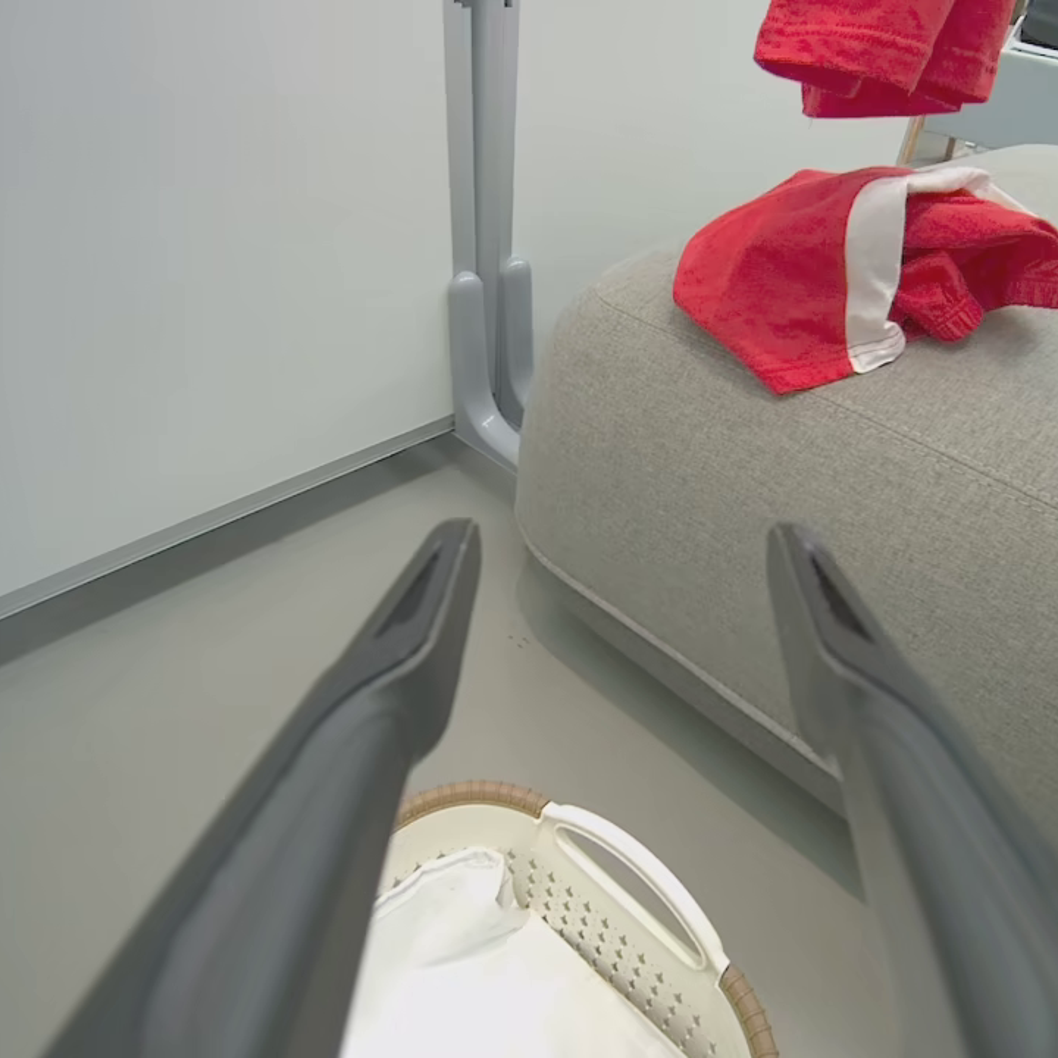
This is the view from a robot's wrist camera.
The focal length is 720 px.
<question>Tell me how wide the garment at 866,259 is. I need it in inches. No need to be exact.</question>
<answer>Just about 4 in.</answer>
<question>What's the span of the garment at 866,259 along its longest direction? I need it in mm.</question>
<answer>Roughly 183 mm at its longest.</answer>
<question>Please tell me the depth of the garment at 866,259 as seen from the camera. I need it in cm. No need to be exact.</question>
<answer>About 37 cm from the camera.</answer>
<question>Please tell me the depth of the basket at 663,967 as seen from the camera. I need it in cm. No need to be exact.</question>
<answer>Close to 38 cm.</answer>
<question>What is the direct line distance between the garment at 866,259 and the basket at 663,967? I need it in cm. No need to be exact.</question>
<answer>Straight line: 39 cm.</answer>
